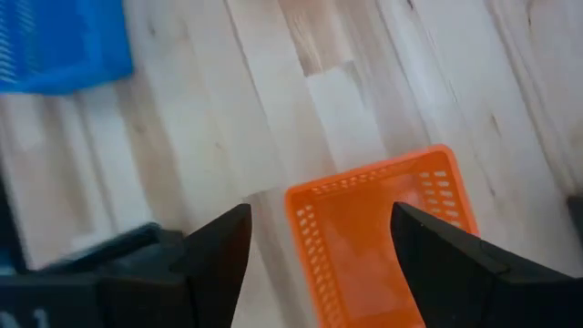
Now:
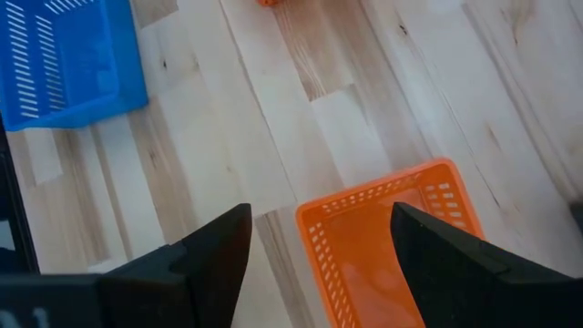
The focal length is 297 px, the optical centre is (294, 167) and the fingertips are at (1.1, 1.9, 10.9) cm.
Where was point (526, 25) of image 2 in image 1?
[541, 5]
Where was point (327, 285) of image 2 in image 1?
[313, 270]
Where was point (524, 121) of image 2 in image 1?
[529, 109]
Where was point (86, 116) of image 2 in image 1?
[67, 84]
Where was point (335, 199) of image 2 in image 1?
[326, 182]
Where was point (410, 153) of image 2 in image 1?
[407, 137]
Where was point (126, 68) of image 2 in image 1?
[108, 34]
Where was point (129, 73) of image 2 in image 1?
[113, 39]
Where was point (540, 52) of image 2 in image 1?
[554, 34]
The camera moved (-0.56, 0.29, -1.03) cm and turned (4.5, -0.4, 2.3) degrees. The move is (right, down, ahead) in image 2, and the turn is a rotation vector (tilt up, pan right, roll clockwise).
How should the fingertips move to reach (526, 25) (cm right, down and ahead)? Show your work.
Same point in image 1: (541, 5)
Lens distortion: small
Corrected for the turn = (541, 5) rotated by (-4.5, 0.4, -2.3) degrees = (529, 24)
Shift in x = 529 - 526 = 3 px, too small to triangulate
Depth ~ 24.7 cm
Right of the camera ~ 19.5 cm
Down from the camera ~ -11.9 cm
From the fingertips = (right, down, depth) - fingertips = (19.5, -11.9, 24.7) - (1.1, 1.9, 10.9) = (18.4, -13.8, 13.8) cm
Would closing now pinch that exact spot? no
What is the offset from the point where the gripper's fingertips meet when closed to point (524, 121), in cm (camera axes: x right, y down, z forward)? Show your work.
Same point in image 1: (529, 109)
Lens distortion: small
Corrected for the turn = (529, 109) rotated by (-4.5, 0.4, -2.3) degrees = (527, 123)
Shift in x = 527 - 524 = 3 px, too small to triangulate
Depth ~ 24.0 cm
Right of the camera ~ 18.8 cm
Down from the camera ~ -3.7 cm
From the fingertips = (right, down, depth) - fingertips = (18.8, -3.7, 24.0) - (1.1, 1.9, 10.9) = (17.7, -5.6, 13.1) cm
Would closing now pinch that exact spot? no
